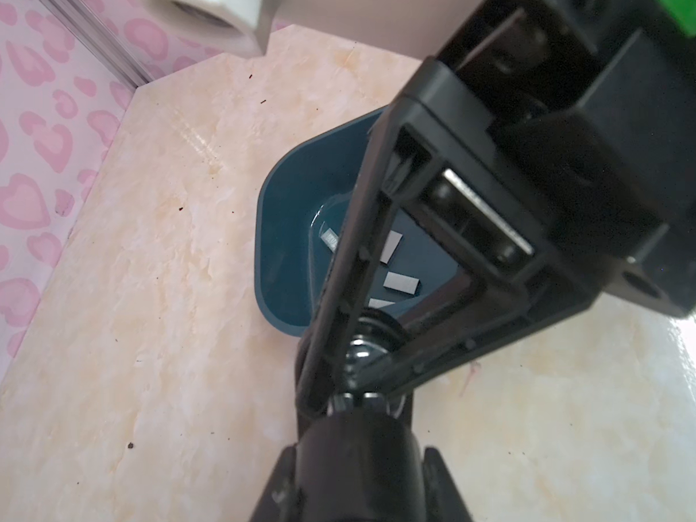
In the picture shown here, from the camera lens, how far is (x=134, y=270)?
1.505 ft

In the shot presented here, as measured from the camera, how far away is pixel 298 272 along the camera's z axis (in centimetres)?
32.9

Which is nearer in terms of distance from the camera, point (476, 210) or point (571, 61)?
point (571, 61)

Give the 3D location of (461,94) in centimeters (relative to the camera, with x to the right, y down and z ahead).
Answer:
(2.4, -3.3, 7.9)

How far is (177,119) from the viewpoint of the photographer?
1.887ft

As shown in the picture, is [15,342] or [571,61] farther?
[15,342]

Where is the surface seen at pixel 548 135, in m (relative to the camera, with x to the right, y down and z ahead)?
(0.036, -0.021, 0.067)

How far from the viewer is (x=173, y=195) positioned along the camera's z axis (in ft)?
1.621

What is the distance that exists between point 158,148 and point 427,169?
0.576m

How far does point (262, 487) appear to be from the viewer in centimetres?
28.5

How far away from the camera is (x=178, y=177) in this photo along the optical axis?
50.6 centimetres

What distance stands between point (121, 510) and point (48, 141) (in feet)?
1.663

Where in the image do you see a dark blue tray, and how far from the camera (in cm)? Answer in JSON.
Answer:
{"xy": [281, 216], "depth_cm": 33.4}

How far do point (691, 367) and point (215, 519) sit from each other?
0.324m

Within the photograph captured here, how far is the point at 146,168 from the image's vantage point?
55.1 centimetres

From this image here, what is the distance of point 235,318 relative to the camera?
365 millimetres

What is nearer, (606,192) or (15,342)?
(606,192)

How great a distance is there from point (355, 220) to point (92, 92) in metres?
0.747

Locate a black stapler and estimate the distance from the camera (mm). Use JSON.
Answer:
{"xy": [359, 507], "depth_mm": 67}
